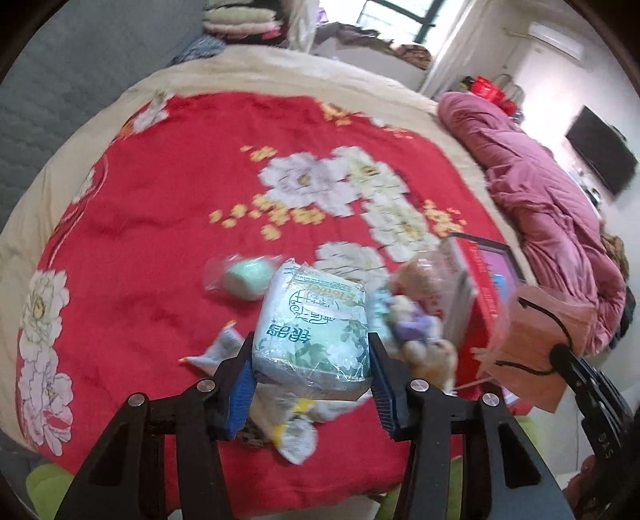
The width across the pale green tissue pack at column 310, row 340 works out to 5 cm.
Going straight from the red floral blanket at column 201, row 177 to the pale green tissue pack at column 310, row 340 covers 33 cm.
